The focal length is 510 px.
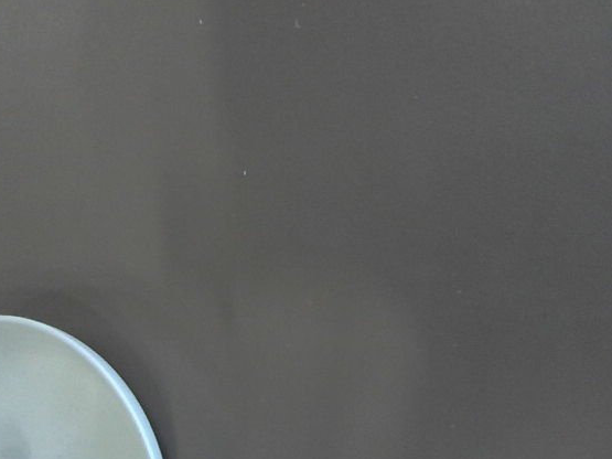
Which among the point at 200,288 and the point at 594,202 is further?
the point at 200,288

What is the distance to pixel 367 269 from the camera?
23.6 cm

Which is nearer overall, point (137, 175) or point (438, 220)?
point (438, 220)

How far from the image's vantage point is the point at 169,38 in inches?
10.51

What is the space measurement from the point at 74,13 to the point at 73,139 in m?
0.07

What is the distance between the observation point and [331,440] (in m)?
0.24

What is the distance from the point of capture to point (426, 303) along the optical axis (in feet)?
0.75

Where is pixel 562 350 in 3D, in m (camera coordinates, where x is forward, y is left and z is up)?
(0.211, -0.106, -0.050)

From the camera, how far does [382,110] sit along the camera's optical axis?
23.3 centimetres

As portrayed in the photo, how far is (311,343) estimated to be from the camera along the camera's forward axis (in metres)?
0.25

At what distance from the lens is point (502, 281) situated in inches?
8.59

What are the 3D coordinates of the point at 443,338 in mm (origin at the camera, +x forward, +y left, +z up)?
(226, -61, -48)

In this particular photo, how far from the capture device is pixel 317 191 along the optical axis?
0.799 ft

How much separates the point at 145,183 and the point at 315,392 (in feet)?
0.46

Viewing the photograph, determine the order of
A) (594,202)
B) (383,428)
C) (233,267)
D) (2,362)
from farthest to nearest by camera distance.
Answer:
(2,362)
(233,267)
(383,428)
(594,202)

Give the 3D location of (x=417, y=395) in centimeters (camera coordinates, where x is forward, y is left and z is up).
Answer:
(23.0, -5.0, -7.5)

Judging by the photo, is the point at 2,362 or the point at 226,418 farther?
the point at 2,362

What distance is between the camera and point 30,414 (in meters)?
0.30

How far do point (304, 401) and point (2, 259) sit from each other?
0.664 ft

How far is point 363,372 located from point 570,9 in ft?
0.58

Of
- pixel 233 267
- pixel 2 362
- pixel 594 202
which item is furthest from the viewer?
pixel 2 362

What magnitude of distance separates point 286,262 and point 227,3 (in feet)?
0.43
